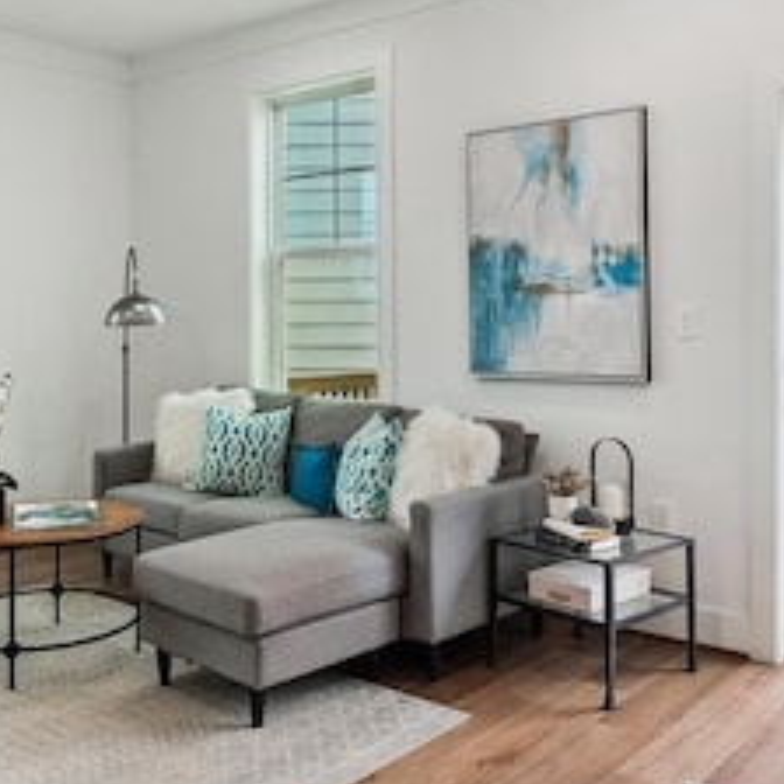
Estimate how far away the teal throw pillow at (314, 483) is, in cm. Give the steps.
Endpoints: (319, 444), (319, 514)
Physical span ≈ 29.1 cm
Span in pixels = 514 - 444 = 70 px
Focal length ≈ 1000 px
Depth = focal length * physical span / span in pixels = 1000 * 29.1 / 70 = 415.7 cm
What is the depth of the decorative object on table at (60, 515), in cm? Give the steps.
Endpoints: (11, 516), (100, 514)
Physical span ≈ 32.7 cm
Span in pixels = sqrt((100 - 11)^2 + (516 - 514)^2) = 89 px
Depth = focal length * physical span / span in pixels = 1000 * 32.7 / 89 = 367.4 cm
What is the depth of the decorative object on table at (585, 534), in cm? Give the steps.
Endpoints: (543, 534), (621, 541)
Physical span ≈ 26.8 cm
Span in pixels = sqrt((621 - 543)^2 + (541 - 534)^2) = 78 px
Depth = focal length * physical span / span in pixels = 1000 * 26.8 / 78 = 343.6 cm
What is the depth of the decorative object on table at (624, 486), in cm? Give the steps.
Endpoints: (613, 435), (613, 526)
Physical span ≈ 33.5 cm
Span in pixels = 526 - 435 = 91 px
Depth = focal length * physical span / span in pixels = 1000 * 33.5 / 91 = 368.1 cm
